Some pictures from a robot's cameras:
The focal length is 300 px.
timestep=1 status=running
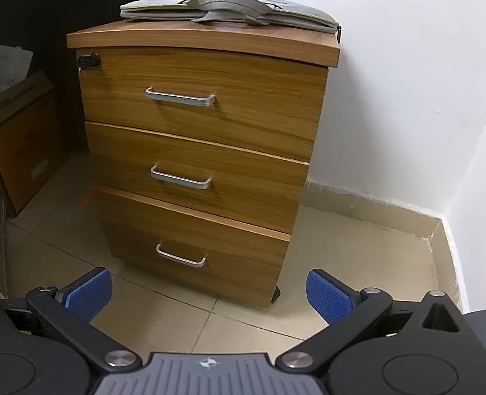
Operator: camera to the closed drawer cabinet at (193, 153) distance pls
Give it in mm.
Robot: 457
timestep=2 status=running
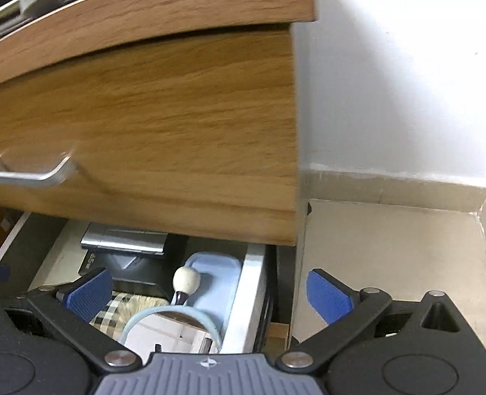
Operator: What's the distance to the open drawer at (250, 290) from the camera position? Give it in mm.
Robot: 236
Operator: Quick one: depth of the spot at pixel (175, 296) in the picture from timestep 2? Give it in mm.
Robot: 268
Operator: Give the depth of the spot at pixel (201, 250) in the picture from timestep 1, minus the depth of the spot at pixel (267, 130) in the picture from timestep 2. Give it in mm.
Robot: 431
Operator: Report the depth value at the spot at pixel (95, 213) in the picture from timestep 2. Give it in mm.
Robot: 218
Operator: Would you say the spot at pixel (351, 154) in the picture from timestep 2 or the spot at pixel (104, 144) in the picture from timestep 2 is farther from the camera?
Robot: spot at pixel (351, 154) in the picture from timestep 2
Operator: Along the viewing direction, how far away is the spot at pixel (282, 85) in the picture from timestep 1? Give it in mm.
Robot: 362
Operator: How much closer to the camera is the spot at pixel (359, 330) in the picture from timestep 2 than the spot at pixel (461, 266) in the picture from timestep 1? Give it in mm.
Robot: 613
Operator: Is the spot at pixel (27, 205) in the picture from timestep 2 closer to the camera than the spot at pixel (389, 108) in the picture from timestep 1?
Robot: Yes
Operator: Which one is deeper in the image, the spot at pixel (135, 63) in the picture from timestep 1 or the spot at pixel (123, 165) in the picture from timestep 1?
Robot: spot at pixel (123, 165) in the picture from timestep 1
